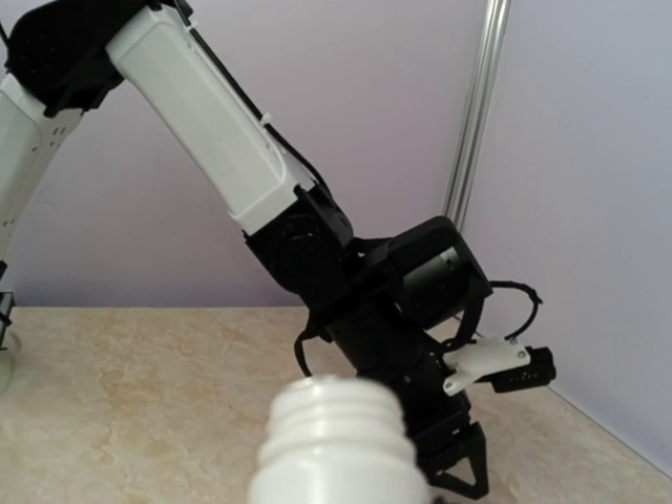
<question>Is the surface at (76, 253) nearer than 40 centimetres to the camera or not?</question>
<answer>Nope.</answer>
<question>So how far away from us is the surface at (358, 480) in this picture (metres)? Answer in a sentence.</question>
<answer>The surface at (358, 480) is at a depth of 0.081 metres.</answer>
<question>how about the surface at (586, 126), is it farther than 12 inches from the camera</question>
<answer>Yep.</answer>
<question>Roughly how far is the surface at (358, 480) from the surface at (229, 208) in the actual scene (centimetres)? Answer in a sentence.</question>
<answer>The distance separating the surface at (358, 480) and the surface at (229, 208) is roughly 31.3 centimetres.</answer>
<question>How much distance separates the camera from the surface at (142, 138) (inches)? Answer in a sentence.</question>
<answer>Measured from the camera, the surface at (142, 138) is 28.6 inches away.</answer>
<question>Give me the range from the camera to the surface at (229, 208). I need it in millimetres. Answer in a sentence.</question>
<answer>Along the camera's viewing axis, the surface at (229, 208) is 377 millimetres out.</answer>
